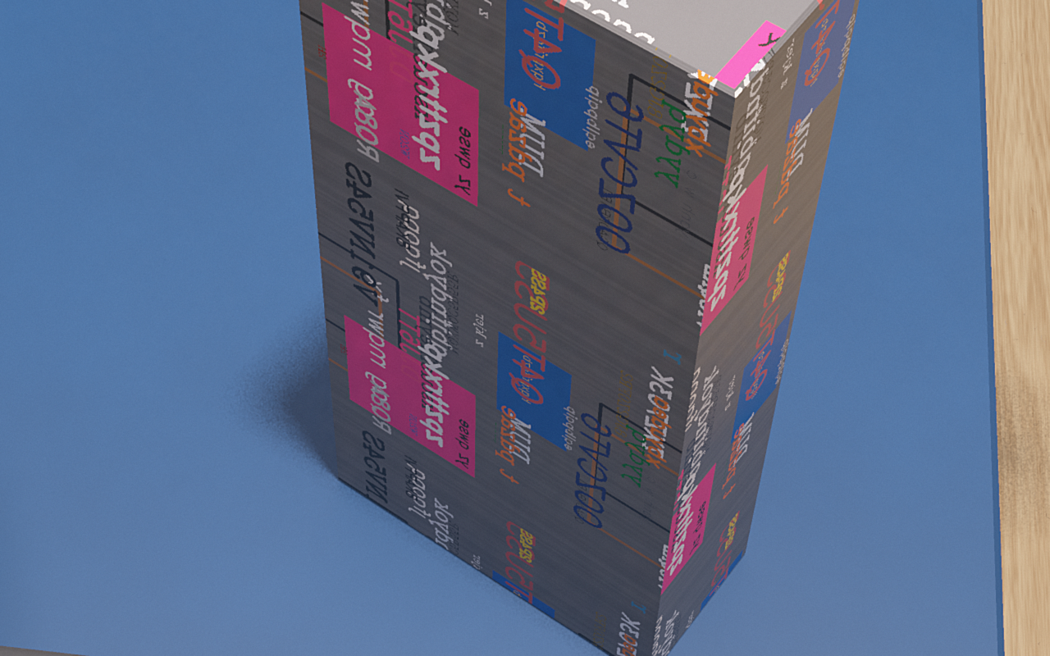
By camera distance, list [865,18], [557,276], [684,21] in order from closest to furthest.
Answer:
[684,21], [557,276], [865,18]

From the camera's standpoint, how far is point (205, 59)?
59.6 centimetres

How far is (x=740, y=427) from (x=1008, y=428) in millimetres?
978

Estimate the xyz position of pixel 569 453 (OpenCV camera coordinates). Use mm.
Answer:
(9, 25, 444)

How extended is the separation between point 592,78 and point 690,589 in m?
0.160

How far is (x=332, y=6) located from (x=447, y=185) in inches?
1.54

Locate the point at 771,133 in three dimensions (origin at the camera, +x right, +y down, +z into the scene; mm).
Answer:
(40, -31, 362)

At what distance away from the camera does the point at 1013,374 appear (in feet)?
4.637

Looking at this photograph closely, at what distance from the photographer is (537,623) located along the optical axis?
50.1cm

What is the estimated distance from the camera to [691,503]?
1.456ft

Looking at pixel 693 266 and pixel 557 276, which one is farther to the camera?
pixel 557 276

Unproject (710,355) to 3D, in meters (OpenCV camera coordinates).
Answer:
(0.033, 0.005, 0.399)

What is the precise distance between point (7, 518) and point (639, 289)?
19.2 centimetres

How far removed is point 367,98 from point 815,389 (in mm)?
178

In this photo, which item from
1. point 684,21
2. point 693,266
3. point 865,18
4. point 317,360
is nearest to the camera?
point 684,21

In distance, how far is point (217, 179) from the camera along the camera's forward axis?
1.877 feet

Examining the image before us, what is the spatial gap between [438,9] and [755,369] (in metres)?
0.105

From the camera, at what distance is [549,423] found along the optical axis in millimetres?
441

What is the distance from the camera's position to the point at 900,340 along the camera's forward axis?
1.797 feet

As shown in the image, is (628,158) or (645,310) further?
(645,310)

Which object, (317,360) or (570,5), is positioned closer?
(570,5)

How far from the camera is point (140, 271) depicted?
1.819ft

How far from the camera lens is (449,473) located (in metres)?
0.483
